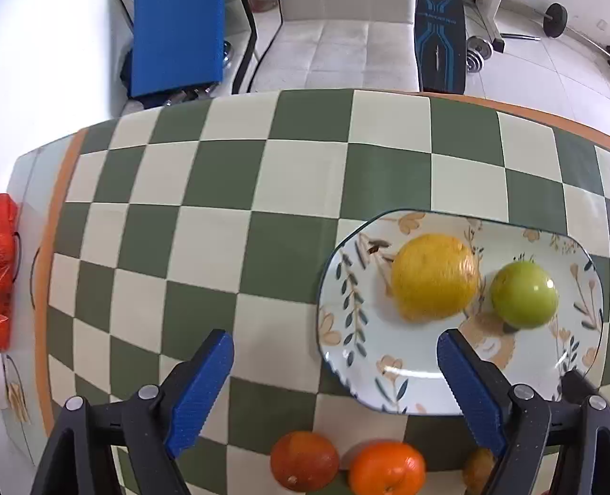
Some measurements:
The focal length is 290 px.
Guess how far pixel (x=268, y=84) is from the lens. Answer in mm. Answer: About 645 mm
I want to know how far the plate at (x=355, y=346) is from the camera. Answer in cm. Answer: About 21.3 cm
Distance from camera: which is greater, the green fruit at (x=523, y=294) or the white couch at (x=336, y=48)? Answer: The white couch
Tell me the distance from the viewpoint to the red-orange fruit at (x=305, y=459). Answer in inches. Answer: About 6.7 in
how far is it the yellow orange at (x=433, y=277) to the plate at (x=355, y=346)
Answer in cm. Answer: About 8.5 cm
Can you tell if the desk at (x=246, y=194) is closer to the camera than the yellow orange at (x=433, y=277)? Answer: No
